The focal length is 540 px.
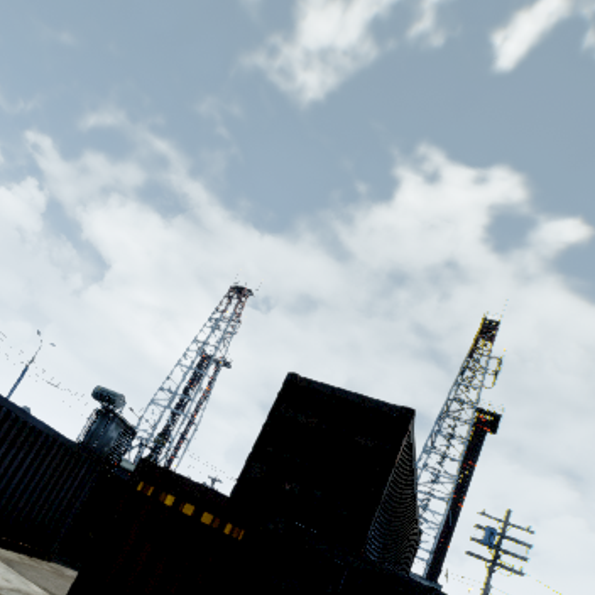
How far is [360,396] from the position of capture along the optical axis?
35.0ft

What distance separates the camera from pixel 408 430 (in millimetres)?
10082

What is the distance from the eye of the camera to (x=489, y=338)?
2312 inches

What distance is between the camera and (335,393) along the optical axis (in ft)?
35.4

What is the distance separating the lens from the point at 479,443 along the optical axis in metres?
55.1

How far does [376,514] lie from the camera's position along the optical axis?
9304 millimetres

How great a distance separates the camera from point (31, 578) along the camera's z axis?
9.84m

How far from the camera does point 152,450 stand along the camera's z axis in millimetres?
61715

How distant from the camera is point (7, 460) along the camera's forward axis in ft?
36.3
